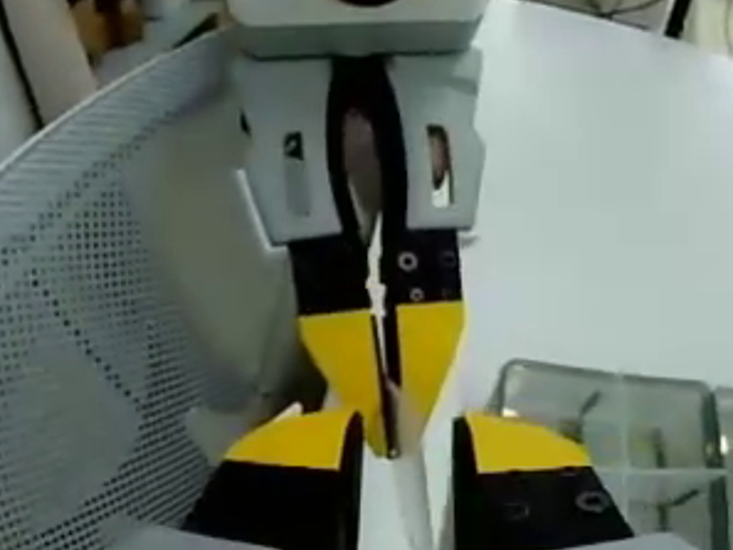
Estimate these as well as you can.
What's the distance to the spot at x=647, y=450 from the camera position? No need to be exact. Don't use digits.
Two hundred fifty-one millimetres.

How far does the camera sit from the spot at x=467, y=346? No need to be exact. Don't use digits.
Two hundred ninety-eight millimetres.

Checking: how far is the spot at x=361, y=38 from my camera right now? No need to be exact. Don't use digits.
One hundred forty-three millimetres.

The spot at x=430, y=57 — depth? No need to be exact. Don't use digits.
One hundred fifty-eight millimetres.

Camera distance of the spot at x=16, y=341? No need to be exact. Don't use digits.
One hundred sixty-two millimetres.

How distant is the spot at x=647, y=450 from the spot at x=396, y=127? No need to be exact. Don't use digits.
Two hundred twenty-seven millimetres.

